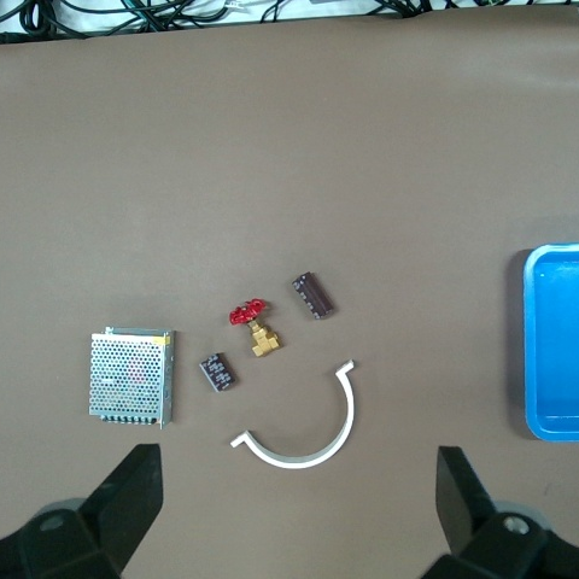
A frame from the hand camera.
In reality, the perforated metal power supply box is 106 millimetres wide.
The distance between the lens and the white curved clip is 636 millimetres.
